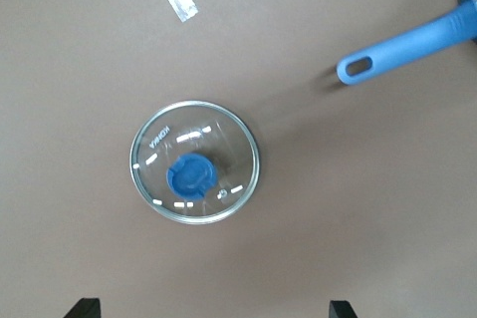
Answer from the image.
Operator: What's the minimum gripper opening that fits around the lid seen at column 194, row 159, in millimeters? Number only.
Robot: 169
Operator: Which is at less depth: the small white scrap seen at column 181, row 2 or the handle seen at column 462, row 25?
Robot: handle
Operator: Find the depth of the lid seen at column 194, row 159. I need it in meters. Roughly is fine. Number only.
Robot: 0.46
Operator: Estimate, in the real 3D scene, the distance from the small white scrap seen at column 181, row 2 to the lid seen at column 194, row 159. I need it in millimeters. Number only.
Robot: 188
